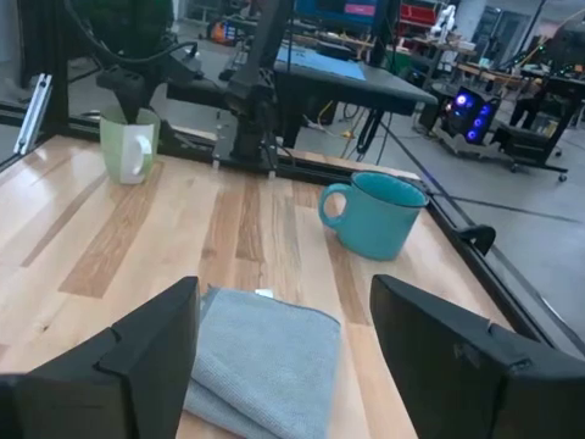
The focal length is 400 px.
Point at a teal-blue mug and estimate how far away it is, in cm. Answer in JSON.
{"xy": [366, 212], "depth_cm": 54.7}
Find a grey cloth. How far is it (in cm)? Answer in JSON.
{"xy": [268, 340], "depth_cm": 38.0}
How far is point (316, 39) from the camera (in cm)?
145.9
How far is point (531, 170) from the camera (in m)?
4.44
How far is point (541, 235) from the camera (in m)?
2.98
